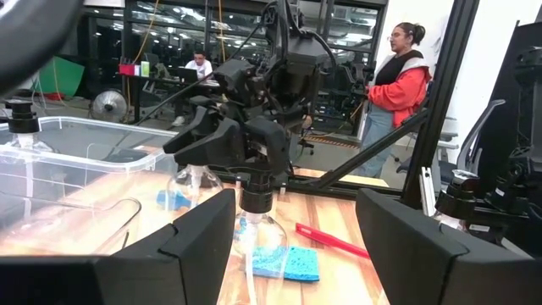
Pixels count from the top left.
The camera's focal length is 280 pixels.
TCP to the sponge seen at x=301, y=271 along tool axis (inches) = 7.9
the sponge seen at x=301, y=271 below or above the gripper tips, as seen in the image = below
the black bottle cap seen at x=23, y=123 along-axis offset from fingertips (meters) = 0.232
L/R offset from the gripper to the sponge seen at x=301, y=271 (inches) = right 1.1
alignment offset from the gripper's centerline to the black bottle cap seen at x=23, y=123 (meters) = left 0.321 and down 0.023
